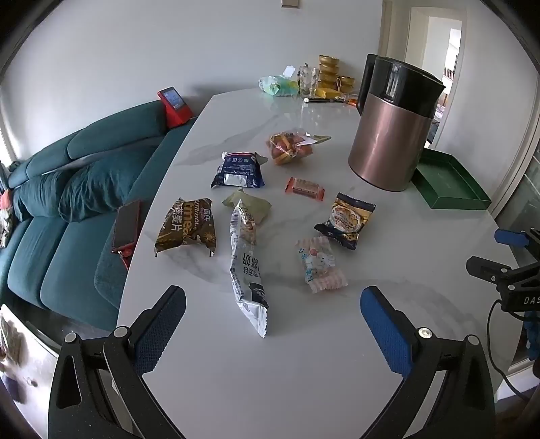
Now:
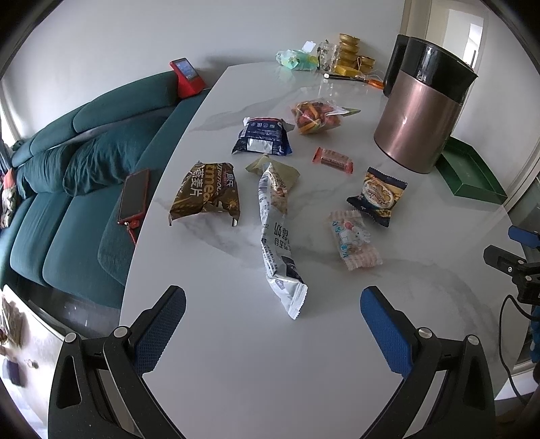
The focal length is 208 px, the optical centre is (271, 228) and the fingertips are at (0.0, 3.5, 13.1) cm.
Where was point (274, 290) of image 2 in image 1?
[243, 312]
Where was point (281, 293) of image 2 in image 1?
[249, 315]
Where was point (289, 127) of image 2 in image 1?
[263, 160]
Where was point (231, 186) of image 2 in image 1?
[207, 221]
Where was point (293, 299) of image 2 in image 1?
[259, 320]
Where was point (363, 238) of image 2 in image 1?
[328, 263]
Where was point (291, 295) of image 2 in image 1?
[256, 316]
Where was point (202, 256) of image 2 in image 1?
[185, 283]
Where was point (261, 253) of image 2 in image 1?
[231, 281]
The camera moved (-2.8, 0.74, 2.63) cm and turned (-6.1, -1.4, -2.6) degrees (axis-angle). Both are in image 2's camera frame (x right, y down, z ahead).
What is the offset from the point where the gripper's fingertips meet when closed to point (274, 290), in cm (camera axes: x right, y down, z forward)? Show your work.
In image 1: (243, 312)
Lens distortion: too large to triangulate
Depth ≈ 17.0 cm
Right of the camera ≈ 0.3 cm
Down from the camera ≈ 5.3 cm
Offset = (right, down, depth) - fingertips = (0.3, 5.3, 17.0) - (0.0, 3.5, 13.1) = (0.3, 1.8, 3.9) cm
Is that point where the fingertips would close? no
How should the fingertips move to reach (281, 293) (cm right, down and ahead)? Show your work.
In image 1: (249, 315)
Lens distortion: too large to triangulate
Depth ≈ 16.4 cm
Right of the camera ≈ 0.9 cm
Down from the camera ≈ 5.4 cm
Offset = (right, down, depth) - fingertips = (0.9, 5.4, 16.4) - (0.0, 3.5, 13.1) = (0.9, 1.9, 3.3) cm
Is that point where the fingertips would close? no
